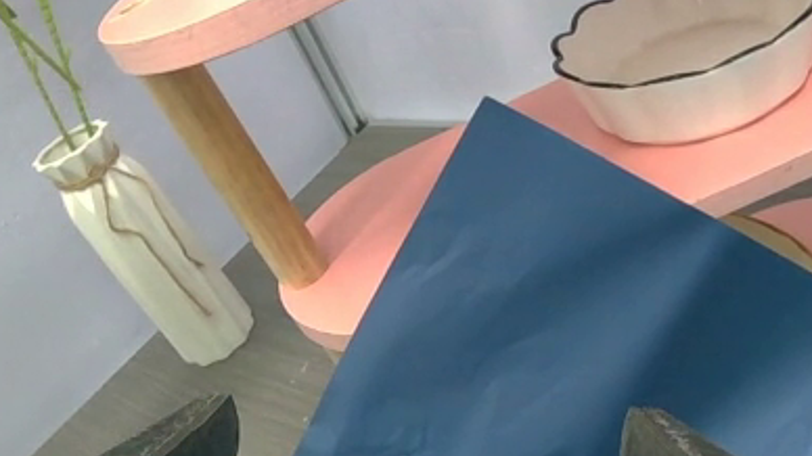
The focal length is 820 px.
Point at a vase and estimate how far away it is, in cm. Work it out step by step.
Pixel: (118, 208)
Edges: (111, 272), (180, 218)
Size in the image = sqrt((180 - 111)**2 + (272 - 218)**2) = 88 px
Actual size ~ 7.7 cm
Distance from the camera = focal length * actual size / size in the image = 820 * 7.7 / 88 = 71.8 cm
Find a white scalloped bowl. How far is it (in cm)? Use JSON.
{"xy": [700, 47], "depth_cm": 46.2}
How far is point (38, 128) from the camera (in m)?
0.834
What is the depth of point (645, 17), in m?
0.477
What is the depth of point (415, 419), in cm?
41.5
